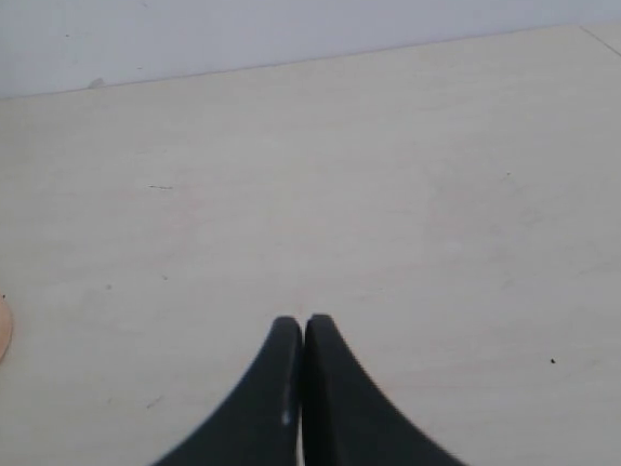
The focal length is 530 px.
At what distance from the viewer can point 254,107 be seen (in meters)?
0.56

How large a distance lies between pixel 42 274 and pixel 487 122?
0.39 meters

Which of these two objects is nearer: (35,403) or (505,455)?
(505,455)

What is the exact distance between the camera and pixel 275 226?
0.41 meters

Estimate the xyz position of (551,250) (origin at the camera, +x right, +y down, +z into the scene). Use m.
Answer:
(0.159, 0.011, 0.356)

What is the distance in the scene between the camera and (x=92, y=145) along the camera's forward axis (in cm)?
53.5

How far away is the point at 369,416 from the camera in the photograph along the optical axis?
78 mm

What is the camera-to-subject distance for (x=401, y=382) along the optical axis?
0.29 meters

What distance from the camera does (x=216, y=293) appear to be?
358mm

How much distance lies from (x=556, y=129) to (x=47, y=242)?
435 millimetres

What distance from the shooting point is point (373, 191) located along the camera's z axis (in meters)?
0.43

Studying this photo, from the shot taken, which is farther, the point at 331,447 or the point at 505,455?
the point at 505,455

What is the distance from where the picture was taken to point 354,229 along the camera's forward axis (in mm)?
393

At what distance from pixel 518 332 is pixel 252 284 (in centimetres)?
16.7

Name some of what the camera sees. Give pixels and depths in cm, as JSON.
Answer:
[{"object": "bench", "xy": [417, 191], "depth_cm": 42.1}]

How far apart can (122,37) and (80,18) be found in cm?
4.7

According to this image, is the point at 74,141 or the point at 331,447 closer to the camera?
the point at 331,447

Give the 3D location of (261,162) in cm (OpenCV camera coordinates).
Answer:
(-4.5, -6.4, 47.9)
